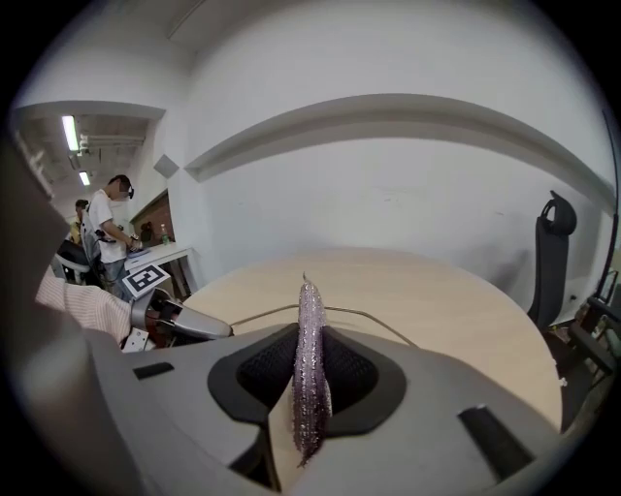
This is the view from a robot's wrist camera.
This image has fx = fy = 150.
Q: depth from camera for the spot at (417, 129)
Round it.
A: about 0.53 metres
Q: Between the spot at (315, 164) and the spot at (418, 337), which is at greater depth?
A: the spot at (315, 164)
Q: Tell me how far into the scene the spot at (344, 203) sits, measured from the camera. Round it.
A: about 0.78 metres
